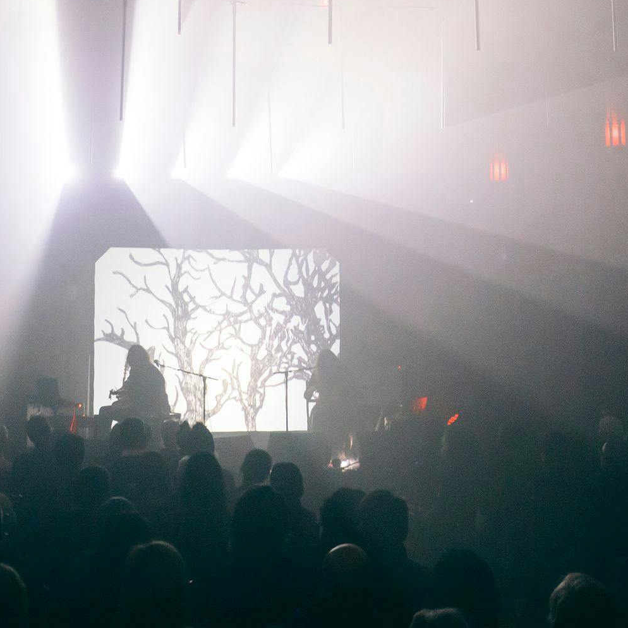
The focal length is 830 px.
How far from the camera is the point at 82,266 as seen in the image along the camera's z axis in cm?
1082

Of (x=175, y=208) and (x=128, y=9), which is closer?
(x=128, y=9)

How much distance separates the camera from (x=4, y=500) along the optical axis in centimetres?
378

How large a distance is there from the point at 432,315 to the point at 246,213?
2846 mm

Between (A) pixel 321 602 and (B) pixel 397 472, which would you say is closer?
(A) pixel 321 602

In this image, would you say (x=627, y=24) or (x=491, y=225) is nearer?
(x=627, y=24)

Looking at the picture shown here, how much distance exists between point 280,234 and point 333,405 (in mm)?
2840

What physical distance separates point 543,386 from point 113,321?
5.47 meters

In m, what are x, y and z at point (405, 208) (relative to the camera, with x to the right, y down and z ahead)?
(1.21, -1.39, 10.94)

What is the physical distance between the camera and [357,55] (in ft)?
29.3

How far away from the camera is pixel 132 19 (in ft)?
25.0

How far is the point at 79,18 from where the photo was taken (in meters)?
7.68

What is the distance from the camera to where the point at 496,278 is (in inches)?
424

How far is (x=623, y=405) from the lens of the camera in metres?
9.50

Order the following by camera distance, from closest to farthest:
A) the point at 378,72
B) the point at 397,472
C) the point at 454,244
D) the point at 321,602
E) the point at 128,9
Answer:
the point at 321,602 → the point at 397,472 → the point at 128,9 → the point at 378,72 → the point at 454,244

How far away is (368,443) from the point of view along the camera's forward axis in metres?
6.17

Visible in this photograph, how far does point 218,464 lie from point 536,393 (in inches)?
293

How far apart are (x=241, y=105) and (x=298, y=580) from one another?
7.84 m

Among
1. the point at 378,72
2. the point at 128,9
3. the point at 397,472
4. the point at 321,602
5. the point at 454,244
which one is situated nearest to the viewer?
the point at 321,602

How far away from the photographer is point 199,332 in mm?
11053

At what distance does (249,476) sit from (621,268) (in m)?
7.20

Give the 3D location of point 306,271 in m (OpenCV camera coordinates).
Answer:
(-0.10, -0.58, 11.36)

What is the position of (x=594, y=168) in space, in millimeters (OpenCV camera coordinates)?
(3352, -1742, 9853)
